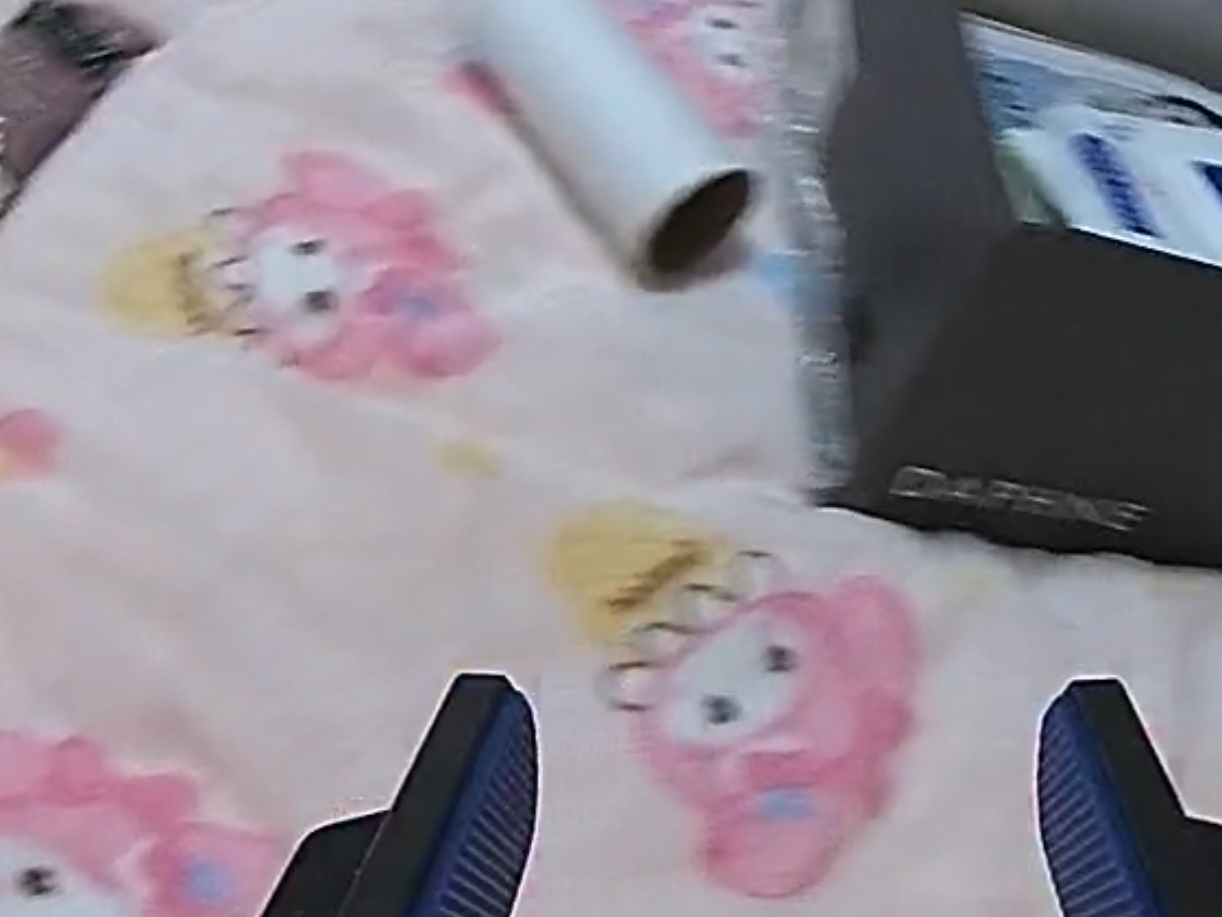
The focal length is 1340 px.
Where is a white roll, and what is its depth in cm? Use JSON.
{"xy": [656, 184], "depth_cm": 35.5}
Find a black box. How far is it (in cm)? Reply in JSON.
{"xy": [1007, 380], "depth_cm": 31.6}
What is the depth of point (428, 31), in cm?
40.4
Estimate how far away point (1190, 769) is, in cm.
31.8
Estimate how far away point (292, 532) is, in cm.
28.5
